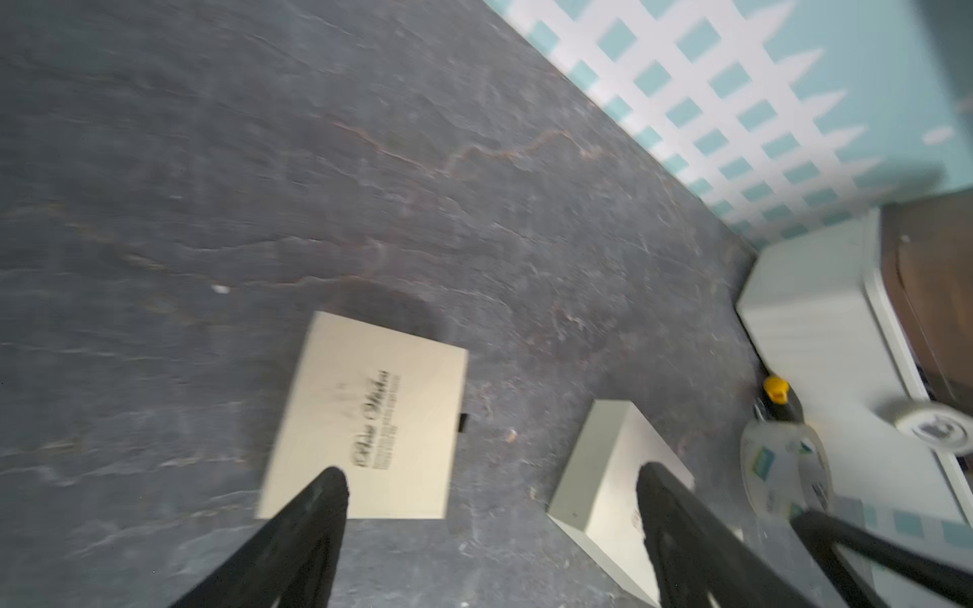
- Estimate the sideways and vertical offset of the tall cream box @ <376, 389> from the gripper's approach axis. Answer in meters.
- 0.054 m to the left, 0.023 m down.
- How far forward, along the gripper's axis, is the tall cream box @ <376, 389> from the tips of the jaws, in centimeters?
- 6.4 cm.
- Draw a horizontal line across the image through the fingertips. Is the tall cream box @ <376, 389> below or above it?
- Above.
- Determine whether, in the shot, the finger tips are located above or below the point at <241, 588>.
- Above.
